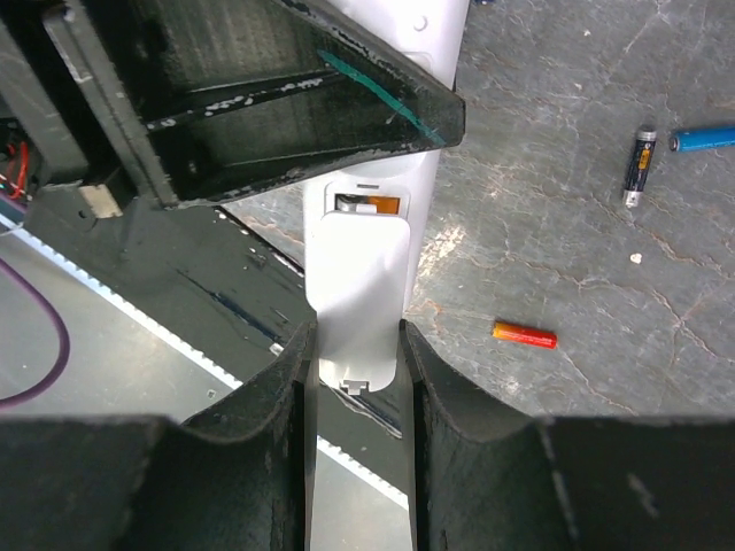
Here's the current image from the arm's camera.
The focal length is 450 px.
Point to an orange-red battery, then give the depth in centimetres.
column 525, row 334, 30.4 centimeters
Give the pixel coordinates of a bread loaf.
no bread loaf visible
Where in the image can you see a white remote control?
column 356, row 258
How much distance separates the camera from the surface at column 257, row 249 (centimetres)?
32.2 centimeters
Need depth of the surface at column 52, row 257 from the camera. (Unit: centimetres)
35.3 centimeters
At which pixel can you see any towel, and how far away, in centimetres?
no towel in this image
